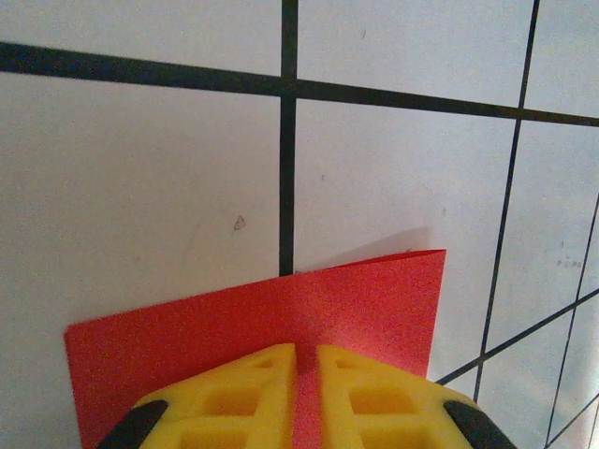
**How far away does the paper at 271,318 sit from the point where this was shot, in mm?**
85 mm

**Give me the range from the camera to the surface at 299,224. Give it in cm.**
8.7 cm

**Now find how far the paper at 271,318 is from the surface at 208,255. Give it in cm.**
2.2 cm

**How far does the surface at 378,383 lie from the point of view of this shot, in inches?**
2.8 in

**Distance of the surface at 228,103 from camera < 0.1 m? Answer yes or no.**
yes

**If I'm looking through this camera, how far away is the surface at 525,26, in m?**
0.123 m

